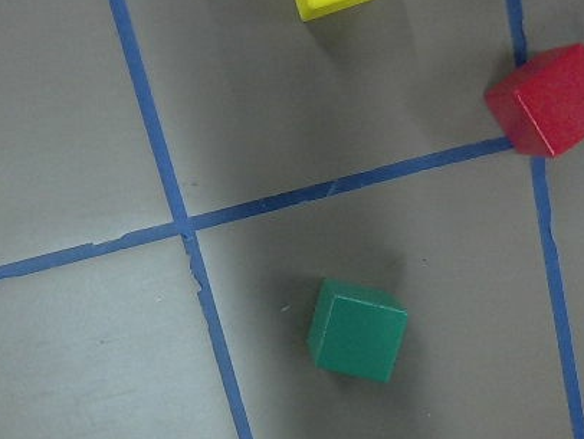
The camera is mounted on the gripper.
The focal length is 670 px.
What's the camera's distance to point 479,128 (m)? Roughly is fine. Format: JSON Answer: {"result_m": 0.46}
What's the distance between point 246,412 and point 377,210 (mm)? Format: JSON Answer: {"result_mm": 171}
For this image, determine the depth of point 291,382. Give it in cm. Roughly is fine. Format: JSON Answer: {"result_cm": 47}
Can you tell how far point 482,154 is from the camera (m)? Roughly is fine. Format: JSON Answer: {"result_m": 0.46}
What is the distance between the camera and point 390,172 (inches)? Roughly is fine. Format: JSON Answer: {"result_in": 18}
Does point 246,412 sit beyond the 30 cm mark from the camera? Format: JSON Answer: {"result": true}
